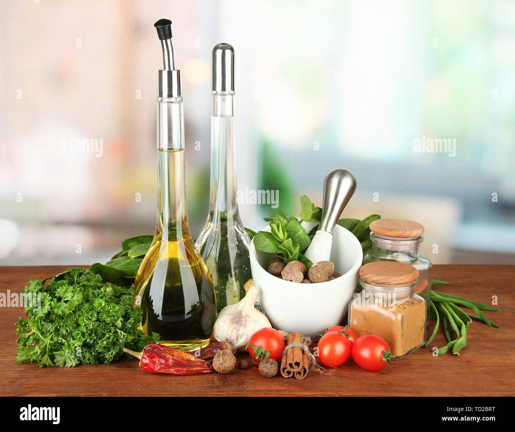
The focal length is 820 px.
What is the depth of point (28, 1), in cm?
98.8
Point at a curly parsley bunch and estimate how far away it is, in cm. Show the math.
Position in the image: (79, 320)
Edges: (17, 324), (140, 317)
Size in pixels = √((140 - 17)² + (324 - 317)²) = 123 px
Physical size ≈ 10.0 cm
Distance from the camera = focal length × physical size / size in pixels = 820 × 10.0 / 123 = 66.7 cm
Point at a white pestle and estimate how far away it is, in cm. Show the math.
Position in the image: (331, 212)
Edges: (314, 262), (344, 169)
Size in pixels = √((344 - 314)² + (262 - 169)²) = 98 px
Physical size ≈ 9.1 cm
Distance from the camera = focal length × physical size / size in pixels = 820 × 9.1 / 98 = 76.1 cm
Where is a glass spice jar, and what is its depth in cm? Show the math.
Position in the image: (401, 250)
Edges: (378, 219), (428, 322)
Size in pixels = √((428 - 378)² + (322 - 219)²) = 114 px
Physical size ≈ 10.3 cm
Distance from the camera = focal length × physical size / size in pixels = 820 × 10.3 / 114 = 74.1 cm
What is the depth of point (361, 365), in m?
0.666
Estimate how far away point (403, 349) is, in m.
0.688
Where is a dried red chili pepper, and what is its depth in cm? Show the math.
Position in the image: (170, 361)
Edges: (123, 351), (212, 369)
Size in pixels = √((212 - 123)² + (369 - 351)²) = 91 px
Physical size ≈ 7.2 cm
Distance from the camera = focal length × physical size / size in pixels = 820 × 7.2 / 91 = 64.9 cm
